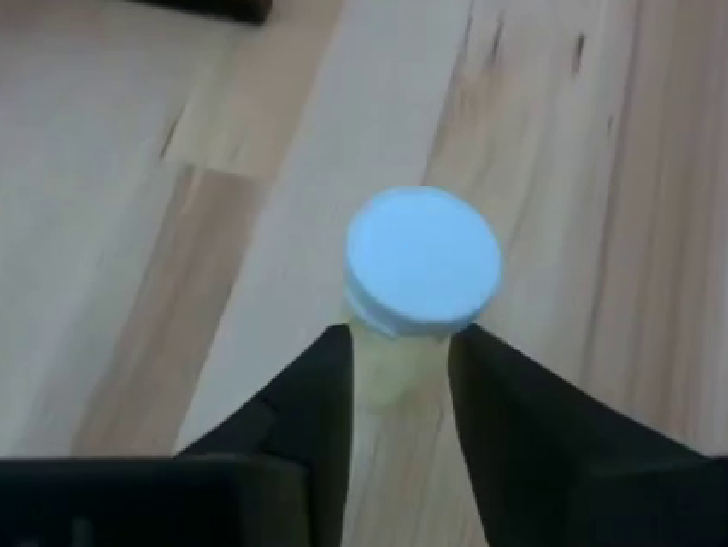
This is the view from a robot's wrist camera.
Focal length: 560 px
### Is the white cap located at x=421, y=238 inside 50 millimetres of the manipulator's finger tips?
Yep

